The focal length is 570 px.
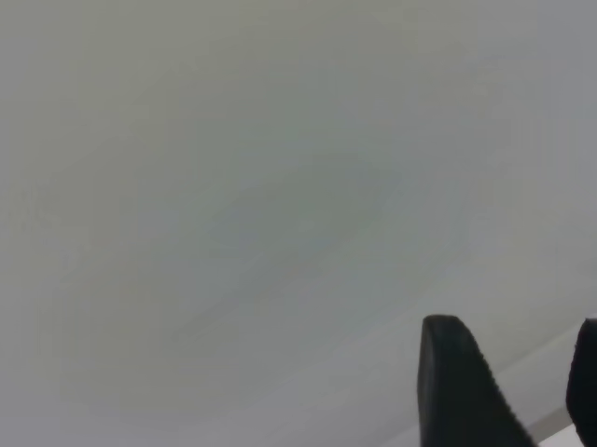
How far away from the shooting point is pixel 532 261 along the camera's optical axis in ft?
1.58

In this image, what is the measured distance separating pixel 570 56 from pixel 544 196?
0.11m

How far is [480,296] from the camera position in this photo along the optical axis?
19.16 inches

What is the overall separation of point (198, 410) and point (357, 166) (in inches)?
9.11

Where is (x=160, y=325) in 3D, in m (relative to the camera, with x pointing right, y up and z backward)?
(-0.099, -0.066, -0.395)

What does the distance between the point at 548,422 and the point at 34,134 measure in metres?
0.48

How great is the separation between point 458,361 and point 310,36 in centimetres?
25.6

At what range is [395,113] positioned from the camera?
0.36 meters

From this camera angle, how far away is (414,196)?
40.7 cm

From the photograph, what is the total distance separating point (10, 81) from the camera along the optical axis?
0.29 metres

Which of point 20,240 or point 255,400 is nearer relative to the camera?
point 20,240

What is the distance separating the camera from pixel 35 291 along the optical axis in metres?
0.35

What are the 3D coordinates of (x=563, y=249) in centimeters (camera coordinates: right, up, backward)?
(21.9, -1.7, -48.7)

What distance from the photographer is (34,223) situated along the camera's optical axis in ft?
1.08

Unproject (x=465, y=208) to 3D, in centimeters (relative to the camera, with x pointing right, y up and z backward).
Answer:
(12.0, 1.6, -42.8)

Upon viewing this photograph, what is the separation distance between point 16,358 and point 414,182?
0.944 ft

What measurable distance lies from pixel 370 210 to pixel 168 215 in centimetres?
13.9

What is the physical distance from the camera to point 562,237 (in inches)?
18.84

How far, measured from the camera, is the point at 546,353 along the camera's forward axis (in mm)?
550
